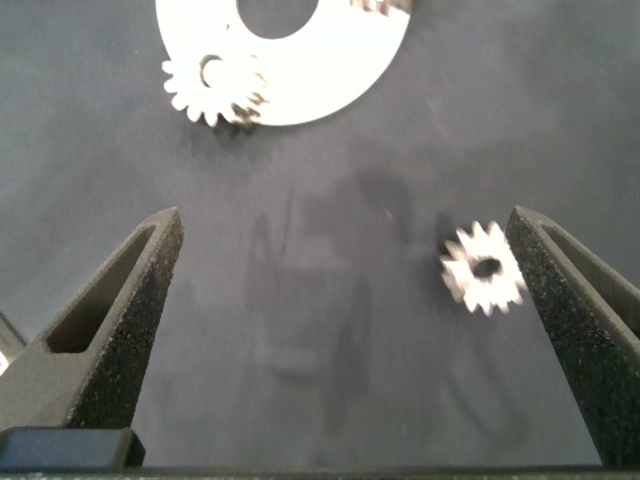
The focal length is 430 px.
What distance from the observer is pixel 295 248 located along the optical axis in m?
0.24

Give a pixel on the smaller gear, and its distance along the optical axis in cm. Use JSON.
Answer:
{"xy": [483, 268], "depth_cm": 21.2}

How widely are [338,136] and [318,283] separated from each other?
82mm

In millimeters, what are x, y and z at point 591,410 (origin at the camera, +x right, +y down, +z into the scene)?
(55, 34, 89)

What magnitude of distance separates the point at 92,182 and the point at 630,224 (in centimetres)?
29.8

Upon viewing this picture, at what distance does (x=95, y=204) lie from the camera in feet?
0.85

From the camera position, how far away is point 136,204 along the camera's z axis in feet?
0.84

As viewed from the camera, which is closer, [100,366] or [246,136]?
[100,366]

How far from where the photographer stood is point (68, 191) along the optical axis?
10.28 inches

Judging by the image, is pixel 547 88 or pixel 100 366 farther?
pixel 547 88

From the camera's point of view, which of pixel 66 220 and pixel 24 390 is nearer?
pixel 24 390

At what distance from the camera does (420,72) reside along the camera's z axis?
22.7cm

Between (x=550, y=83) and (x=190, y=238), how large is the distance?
0.688ft

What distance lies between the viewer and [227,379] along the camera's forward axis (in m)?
0.26

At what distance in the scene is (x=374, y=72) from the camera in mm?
224

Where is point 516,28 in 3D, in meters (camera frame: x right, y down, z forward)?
(0.098, -0.106, 0.220)

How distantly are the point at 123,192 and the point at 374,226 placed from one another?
0.15 m

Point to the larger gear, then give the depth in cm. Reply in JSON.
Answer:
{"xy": [212, 91], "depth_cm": 23.6}

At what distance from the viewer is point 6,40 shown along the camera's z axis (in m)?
0.26
